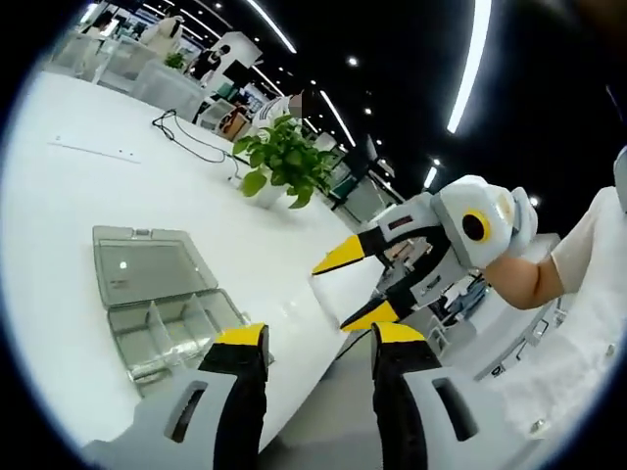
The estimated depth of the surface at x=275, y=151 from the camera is 595 mm.
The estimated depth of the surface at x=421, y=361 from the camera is 63 mm.
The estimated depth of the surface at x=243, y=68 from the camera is 2551 mm.
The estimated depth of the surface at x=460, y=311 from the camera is 2112 mm.
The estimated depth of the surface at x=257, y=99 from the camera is 4231 mm.
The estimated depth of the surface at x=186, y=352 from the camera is 169 mm.
